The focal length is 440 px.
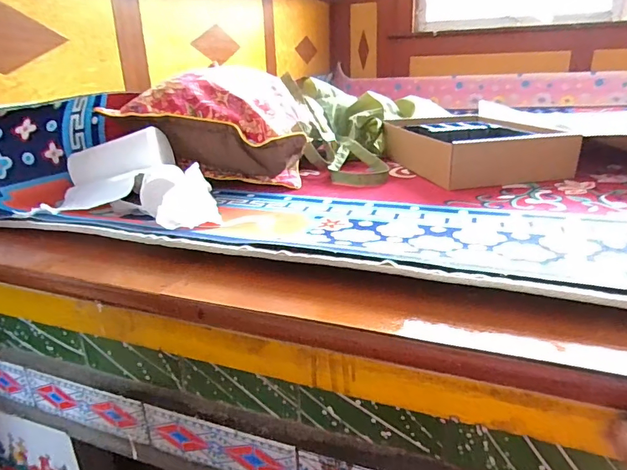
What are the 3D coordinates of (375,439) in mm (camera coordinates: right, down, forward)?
(63, 209, 448)

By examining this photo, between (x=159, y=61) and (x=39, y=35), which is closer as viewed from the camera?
(x=39, y=35)

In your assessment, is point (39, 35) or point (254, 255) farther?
point (39, 35)

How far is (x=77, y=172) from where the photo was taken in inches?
29.67

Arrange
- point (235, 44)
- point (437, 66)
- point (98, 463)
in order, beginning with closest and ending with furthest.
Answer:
point (98, 463), point (235, 44), point (437, 66)

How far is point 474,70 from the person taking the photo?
2.119 metres

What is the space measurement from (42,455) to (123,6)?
2.804ft

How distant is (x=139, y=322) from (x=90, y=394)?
0.512ft

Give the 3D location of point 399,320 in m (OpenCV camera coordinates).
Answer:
(0.078, 0.077, 0.396)

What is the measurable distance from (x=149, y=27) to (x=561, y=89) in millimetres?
1724

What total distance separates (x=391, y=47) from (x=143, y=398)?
205.2 cm

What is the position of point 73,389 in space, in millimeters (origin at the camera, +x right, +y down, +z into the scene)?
(-310, 200, 566)

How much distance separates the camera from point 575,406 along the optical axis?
336 millimetres

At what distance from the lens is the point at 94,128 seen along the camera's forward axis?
861 mm

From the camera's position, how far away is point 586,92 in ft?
6.212

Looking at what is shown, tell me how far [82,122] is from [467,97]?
5.699ft

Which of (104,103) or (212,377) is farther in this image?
(104,103)

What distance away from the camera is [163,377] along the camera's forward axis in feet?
1.731

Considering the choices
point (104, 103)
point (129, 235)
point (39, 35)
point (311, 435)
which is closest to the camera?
point (311, 435)

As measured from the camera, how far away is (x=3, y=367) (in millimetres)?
610

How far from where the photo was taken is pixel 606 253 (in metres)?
0.499

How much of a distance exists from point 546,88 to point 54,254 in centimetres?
204.6

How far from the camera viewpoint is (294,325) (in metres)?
0.406
